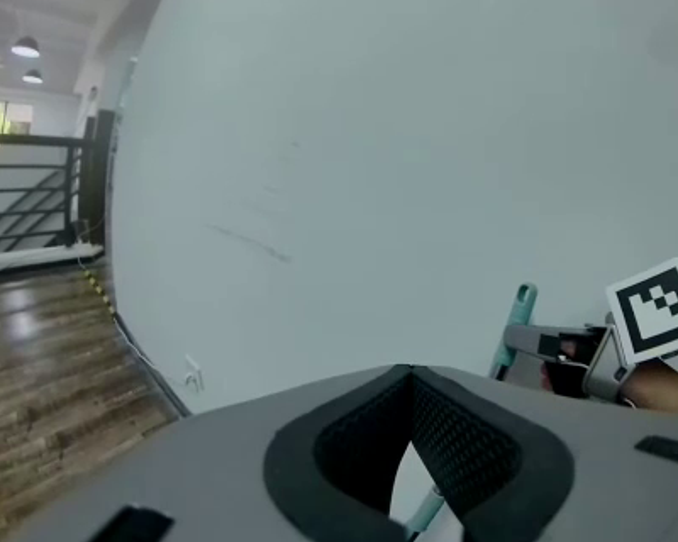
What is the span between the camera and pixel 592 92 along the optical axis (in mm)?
165

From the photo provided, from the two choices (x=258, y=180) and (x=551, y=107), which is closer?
(x=551, y=107)

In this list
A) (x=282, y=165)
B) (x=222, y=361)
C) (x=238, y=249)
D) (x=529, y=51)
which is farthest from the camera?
(x=222, y=361)

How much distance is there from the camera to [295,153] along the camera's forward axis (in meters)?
0.423

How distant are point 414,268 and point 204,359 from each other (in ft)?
2.313

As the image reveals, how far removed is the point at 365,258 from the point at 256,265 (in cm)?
24.9

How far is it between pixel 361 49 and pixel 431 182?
0.826 ft

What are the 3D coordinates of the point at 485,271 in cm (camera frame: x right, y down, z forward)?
(18.6, 0.4, 29.1)

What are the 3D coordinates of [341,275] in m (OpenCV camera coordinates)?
(0.004, 0.007, 0.416)

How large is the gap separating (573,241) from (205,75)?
0.873m

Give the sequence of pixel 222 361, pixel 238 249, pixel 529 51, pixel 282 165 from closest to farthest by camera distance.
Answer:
pixel 529 51, pixel 282 165, pixel 238 249, pixel 222 361

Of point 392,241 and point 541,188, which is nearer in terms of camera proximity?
point 541,188

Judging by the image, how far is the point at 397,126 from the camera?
317mm

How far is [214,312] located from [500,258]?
656 mm

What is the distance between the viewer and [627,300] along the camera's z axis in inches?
4.69

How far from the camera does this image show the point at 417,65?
0.281m

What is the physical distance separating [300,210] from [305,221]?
20 millimetres

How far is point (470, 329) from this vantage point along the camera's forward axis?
1.038ft

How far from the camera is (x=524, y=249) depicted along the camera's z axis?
0.258 meters

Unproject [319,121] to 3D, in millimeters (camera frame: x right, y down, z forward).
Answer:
(-41, -244, 386)

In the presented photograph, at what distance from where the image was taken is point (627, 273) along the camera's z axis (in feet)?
0.613

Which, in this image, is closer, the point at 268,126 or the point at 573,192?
the point at 573,192

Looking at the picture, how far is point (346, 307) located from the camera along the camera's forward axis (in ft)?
1.388
